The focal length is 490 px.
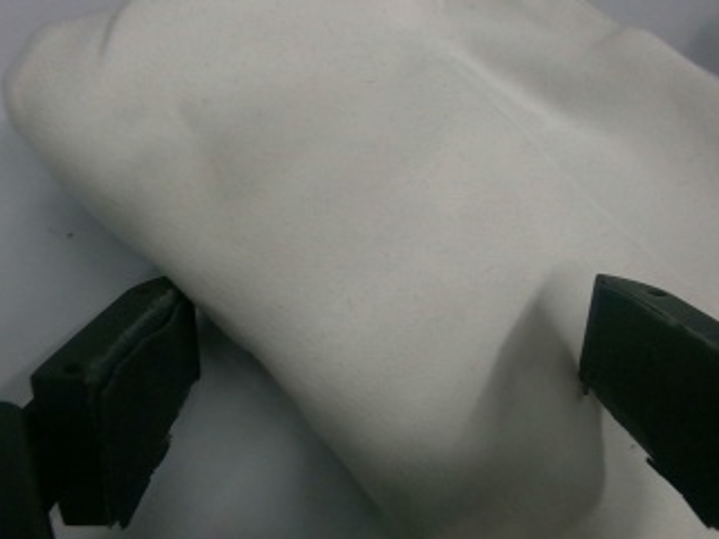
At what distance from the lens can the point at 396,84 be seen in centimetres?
11.5

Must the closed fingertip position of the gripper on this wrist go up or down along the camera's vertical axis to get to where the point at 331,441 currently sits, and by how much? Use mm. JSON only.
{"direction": "down", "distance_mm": 20}

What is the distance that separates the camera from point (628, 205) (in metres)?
0.12

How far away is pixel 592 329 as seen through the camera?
0.279 ft

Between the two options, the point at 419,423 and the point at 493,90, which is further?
the point at 493,90

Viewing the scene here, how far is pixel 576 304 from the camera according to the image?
9.5 centimetres

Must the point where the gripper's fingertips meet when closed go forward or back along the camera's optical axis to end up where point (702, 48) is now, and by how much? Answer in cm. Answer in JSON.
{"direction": "forward", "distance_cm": 8.2}

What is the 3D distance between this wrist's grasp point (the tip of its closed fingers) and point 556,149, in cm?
5.7

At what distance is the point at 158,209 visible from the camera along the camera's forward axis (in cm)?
8.7

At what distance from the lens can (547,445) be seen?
82 mm

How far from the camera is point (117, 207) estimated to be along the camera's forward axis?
0.09 metres

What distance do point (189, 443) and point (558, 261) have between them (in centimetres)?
8.3

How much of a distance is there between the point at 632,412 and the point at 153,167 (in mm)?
91

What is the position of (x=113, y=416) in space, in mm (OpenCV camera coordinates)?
(-31, 19, 61)

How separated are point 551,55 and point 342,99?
0.194 feet

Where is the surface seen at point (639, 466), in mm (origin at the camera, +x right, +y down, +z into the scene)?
(50, 35, 88)

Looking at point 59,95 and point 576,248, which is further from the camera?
point 576,248

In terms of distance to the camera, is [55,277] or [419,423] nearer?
[419,423]

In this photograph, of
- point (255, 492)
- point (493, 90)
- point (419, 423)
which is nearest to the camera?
point (419, 423)

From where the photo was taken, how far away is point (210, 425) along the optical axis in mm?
100

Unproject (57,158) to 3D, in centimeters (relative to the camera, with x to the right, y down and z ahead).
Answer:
(-5.6, -2.0, 8.8)

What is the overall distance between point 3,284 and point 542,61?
138 mm

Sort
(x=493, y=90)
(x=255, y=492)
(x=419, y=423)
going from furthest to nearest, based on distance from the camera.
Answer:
(x=493, y=90), (x=255, y=492), (x=419, y=423)

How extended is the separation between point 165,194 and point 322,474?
6.4 cm

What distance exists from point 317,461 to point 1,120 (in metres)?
0.11

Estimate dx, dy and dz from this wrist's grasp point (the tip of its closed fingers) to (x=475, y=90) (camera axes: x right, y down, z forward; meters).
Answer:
(0.022, -0.052, 0.009)

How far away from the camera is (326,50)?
111mm
